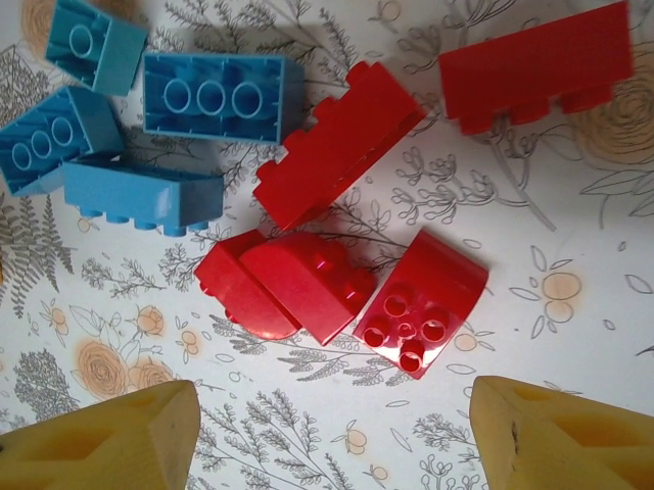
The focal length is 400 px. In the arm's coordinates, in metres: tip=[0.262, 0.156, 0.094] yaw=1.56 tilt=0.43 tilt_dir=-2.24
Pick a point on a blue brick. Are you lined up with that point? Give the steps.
Blue brick: at (243, 97)
Where the gripper would land: (388, 312)
Gap right in the image ≈ -0.057 m
Gap up in the image ≈ 0.081 m
Image right, in the arm's axes = (cos(yaw), sin(yaw)) = (cos(1.56), sin(1.56)) = (0.011, 1.000)
Image up, in the arm's axes = (-sin(yaw), cos(yaw)) = (-1.000, 0.011)
Move = gap right · image right + gap up · image up = -0.057 · (0.011, 1.000) + 0.081 · (-1.000, 0.011) = (-0.082, -0.056) m
Target = tip + move = (0.262, 0.156) + (-0.082, -0.056) = (0.180, 0.100) m
Length of the move = √((-0.082)² + (-0.056)²) = 0.099 m
Lined up (within 0.02 m)? 0.099 ≥ 0.02, so no
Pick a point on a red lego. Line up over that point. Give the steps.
Red lego: at (570, 58)
Where the gripper would land: (388, 312)
Gap right in the image ≈ 0.052 m
Gap up in the image ≈ 0.081 m
Image right, in the arm's axes = (cos(yaw), sin(yaw)) = (cos(1.56), sin(1.56)) = (0.011, 1.000)
Image up, in the arm's axes = (-sin(yaw), cos(yaw)) = (-1.000, 0.011)
Move = gap right · image right + gap up · image up = 0.052 · (0.011, 1.000) + 0.081 · (-1.000, 0.011) = (-0.080, 0.053) m
Target = tip + move = (0.262, 0.156) + (-0.080, 0.053) = (0.182, 0.209) m
Length of the move = √((-0.080)² + 0.053²) = 0.096 m
Lined up before moving (within 0.02 m)? 0.096 ≥ 0.02, so no
